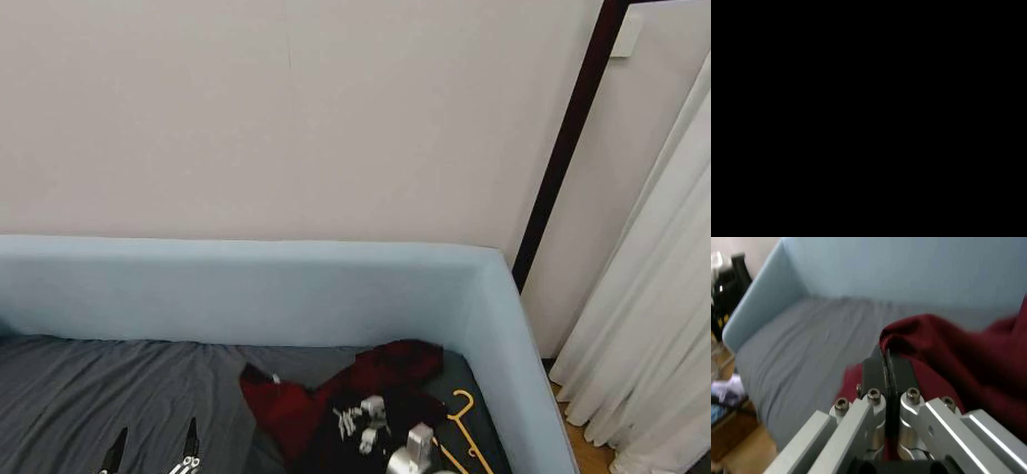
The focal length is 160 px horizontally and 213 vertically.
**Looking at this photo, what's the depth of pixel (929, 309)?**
23.2 inches.

